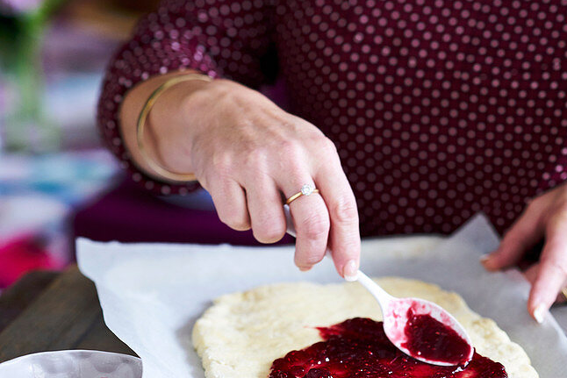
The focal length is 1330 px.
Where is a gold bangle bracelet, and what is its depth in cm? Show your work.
Location: (143, 120)
Edges: (157, 174), (173, 75)
Span in the image = √((173 − 157)² + (174 − 75)²) = 100 px
Actual span ≈ 7.5 cm
Depth = focal length × actual span ÷ span in the image = 1330 × 7.5 ÷ 100 = 99.8 cm
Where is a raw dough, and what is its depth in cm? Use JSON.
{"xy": [294, 327], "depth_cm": 90.8}
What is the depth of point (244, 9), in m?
1.083
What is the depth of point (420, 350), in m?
0.872
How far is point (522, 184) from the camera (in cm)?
106.4
